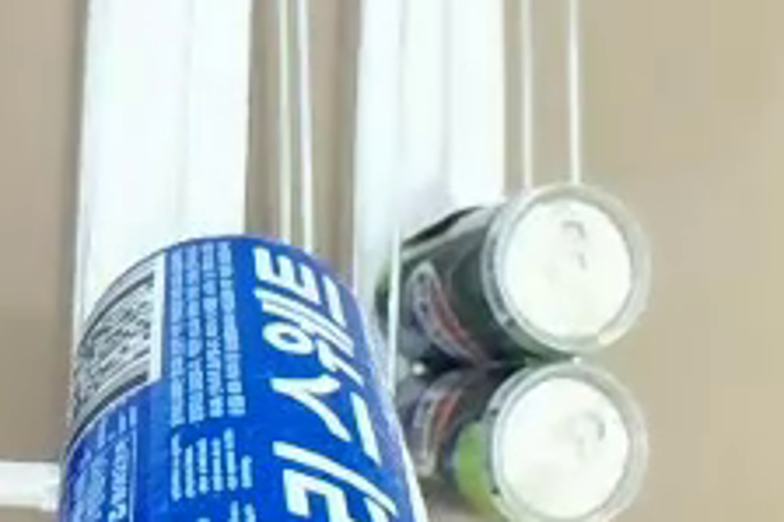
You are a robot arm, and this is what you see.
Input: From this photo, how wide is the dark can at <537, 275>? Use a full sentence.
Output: The physical width of the dark can at <537, 275> comes out to 5.2cm.
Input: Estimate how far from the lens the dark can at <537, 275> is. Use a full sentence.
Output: The dark can at <537, 275> is at a depth of 39.0cm.
